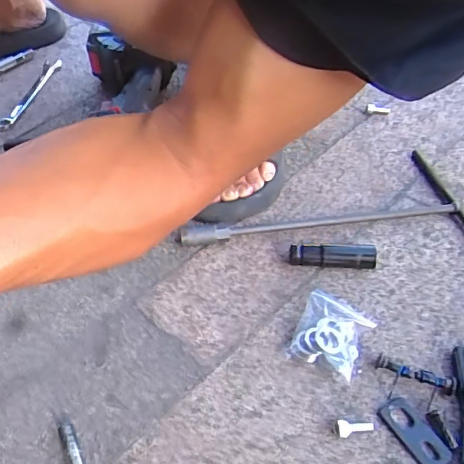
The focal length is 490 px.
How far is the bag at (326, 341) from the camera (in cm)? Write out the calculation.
Endpoints: (309, 296), (376, 326)
Physical size: about 6.4 cm
Size in the image = sqrt((376 - 309)^2 + (326 - 296)^2) = 73 px
Depth = focal length * physical size / size in the image = 490 * 6.4 / 73 = 43.0 cm
